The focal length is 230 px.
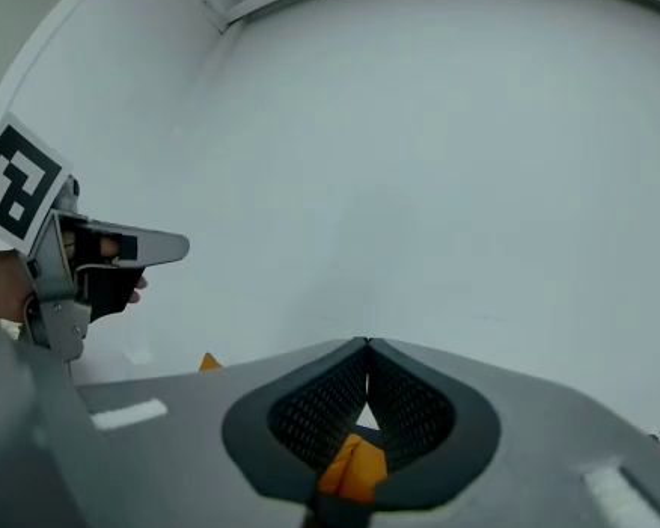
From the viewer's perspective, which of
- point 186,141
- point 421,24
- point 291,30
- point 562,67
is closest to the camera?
point 562,67

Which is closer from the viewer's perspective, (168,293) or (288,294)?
(288,294)

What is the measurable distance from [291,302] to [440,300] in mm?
425

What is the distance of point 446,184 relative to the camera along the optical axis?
0.512 metres

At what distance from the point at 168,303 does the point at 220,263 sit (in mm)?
441

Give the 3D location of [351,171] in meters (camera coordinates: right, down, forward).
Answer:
(0.060, -0.275, 0.639)

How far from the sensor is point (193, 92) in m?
1.124

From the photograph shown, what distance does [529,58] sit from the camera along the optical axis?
0.378m

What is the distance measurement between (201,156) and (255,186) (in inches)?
18.94

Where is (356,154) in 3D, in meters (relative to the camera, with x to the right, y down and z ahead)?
(0.072, -0.330, 0.636)

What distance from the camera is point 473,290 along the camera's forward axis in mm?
473

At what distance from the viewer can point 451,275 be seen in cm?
49.9

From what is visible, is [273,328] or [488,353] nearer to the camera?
[488,353]

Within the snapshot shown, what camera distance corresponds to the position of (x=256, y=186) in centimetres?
80.8

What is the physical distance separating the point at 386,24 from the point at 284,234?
0.974 meters

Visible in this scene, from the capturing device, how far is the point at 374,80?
0.630 metres

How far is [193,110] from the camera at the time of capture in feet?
3.745

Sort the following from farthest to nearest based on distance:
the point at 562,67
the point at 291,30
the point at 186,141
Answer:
the point at 186,141 → the point at 291,30 → the point at 562,67

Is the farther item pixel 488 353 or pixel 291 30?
pixel 291 30

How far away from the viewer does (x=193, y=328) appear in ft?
2.992

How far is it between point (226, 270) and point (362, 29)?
45.43 inches

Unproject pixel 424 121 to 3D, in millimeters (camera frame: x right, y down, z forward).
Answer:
(266, -416, 545)

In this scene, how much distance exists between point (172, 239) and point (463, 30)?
1072mm
